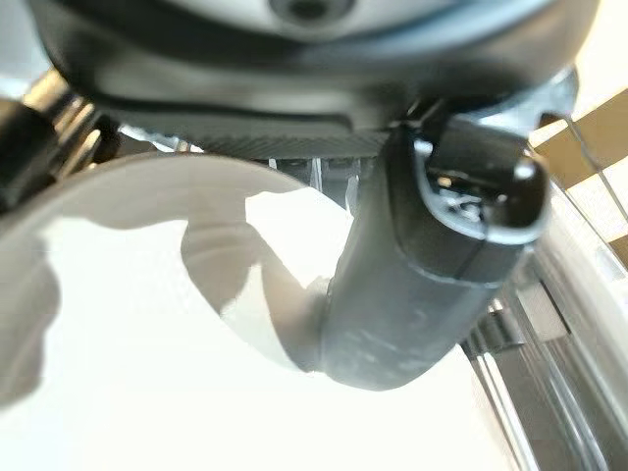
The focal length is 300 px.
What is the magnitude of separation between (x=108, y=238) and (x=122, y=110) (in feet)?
0.152

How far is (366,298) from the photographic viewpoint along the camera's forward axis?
0.070m

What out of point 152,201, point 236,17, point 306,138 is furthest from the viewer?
point 152,201

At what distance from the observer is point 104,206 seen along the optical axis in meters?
0.091

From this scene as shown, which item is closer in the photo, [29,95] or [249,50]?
[249,50]

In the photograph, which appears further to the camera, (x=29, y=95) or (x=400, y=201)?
(x=29, y=95)

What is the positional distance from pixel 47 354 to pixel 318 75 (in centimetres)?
9.8

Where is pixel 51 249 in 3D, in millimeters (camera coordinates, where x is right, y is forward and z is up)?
(-77, 82, -1)

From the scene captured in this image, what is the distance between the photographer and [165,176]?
98 mm

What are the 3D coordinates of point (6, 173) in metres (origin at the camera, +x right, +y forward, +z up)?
(-0.078, 0.071, 0.018)

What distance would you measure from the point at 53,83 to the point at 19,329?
6.6cm

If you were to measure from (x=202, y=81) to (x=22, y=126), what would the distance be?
6.1cm

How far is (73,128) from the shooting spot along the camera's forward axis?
0.279ft

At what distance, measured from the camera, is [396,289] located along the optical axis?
6.5 centimetres

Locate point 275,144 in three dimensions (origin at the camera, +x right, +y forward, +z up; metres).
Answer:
(-0.013, 0.075, 0.026)

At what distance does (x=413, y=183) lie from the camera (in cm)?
5.5

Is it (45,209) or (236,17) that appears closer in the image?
(236,17)

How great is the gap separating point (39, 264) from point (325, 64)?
91mm

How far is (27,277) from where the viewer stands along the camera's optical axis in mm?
79

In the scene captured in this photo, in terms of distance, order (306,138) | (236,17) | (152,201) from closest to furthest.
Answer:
(236,17) → (306,138) → (152,201)

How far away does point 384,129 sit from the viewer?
61mm

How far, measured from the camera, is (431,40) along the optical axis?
44 millimetres

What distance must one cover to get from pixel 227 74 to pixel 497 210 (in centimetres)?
5.3
